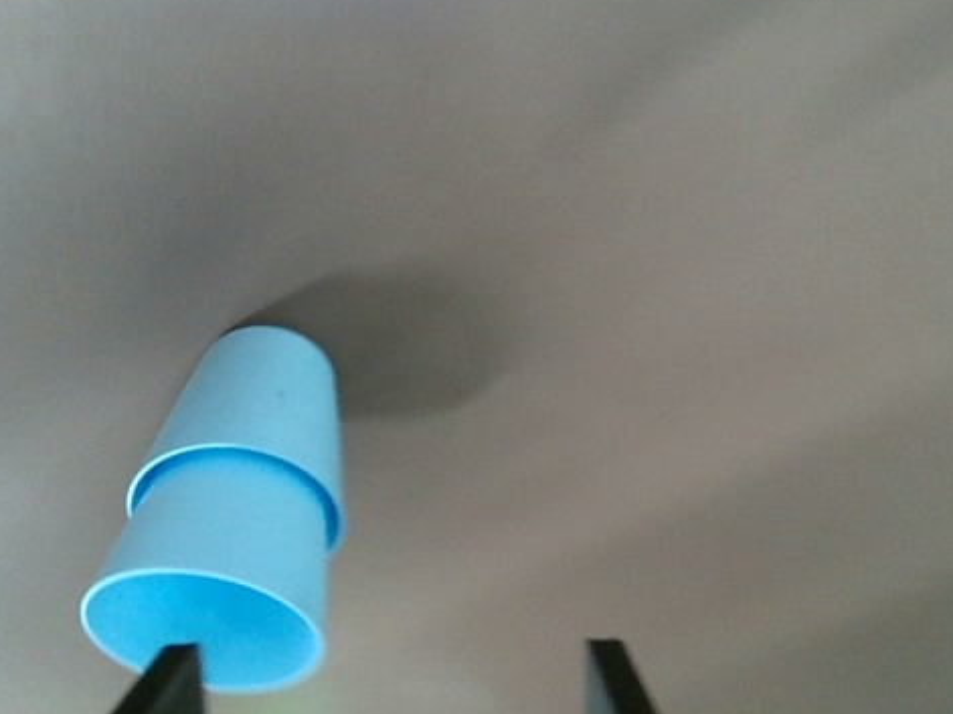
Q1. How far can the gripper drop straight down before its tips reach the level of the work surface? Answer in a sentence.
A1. I'd estimate 17.3cm.

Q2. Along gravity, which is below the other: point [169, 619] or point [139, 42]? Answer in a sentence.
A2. It's point [139, 42].

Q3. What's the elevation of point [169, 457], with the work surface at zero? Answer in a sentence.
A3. It's 8.9cm up.

